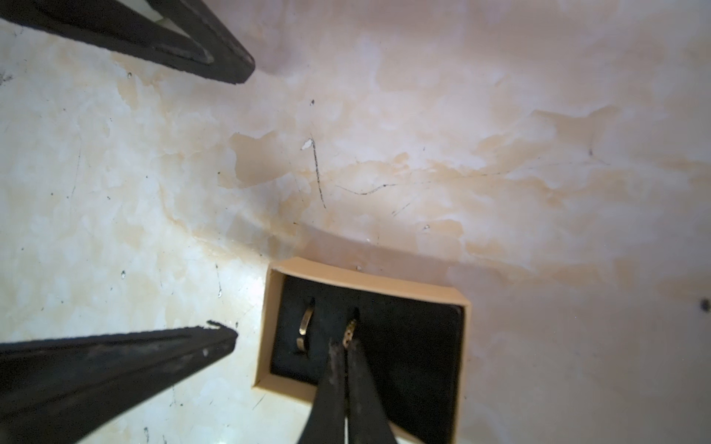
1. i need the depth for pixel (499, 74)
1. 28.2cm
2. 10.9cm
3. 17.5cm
2
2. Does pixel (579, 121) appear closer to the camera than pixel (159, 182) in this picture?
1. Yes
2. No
1
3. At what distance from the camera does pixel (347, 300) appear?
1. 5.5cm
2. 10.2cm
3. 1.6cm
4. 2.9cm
2
